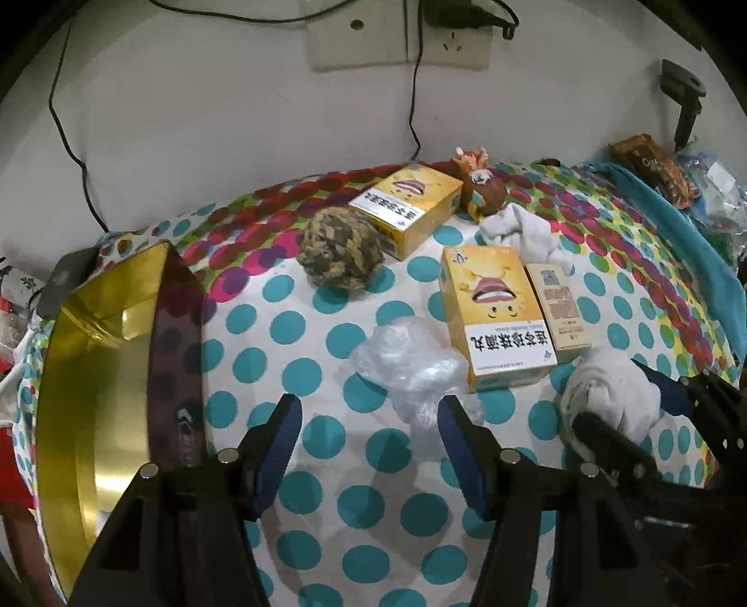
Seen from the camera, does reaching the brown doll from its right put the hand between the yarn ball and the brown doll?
No
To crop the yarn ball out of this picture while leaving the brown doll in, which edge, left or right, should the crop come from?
Left
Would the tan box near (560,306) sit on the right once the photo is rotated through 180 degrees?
No
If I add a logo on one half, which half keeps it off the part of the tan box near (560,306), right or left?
Left
